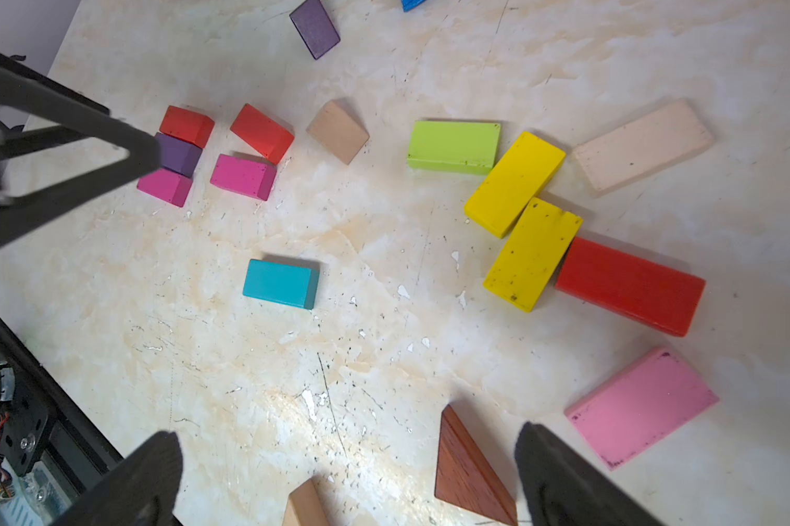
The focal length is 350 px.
I need the width of the red block at x=638, y=289. Answer in millimetres. 31 millimetres
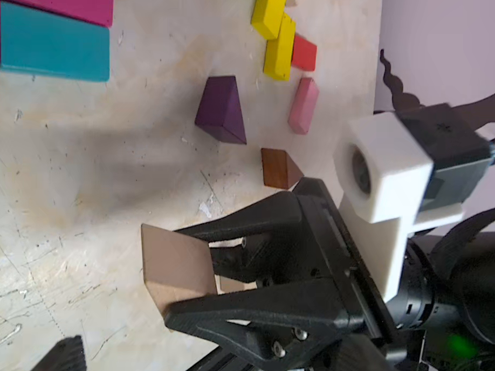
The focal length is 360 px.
I need the width of the small teal block at x=50, y=45. Answer in millimetres. 30 millimetres
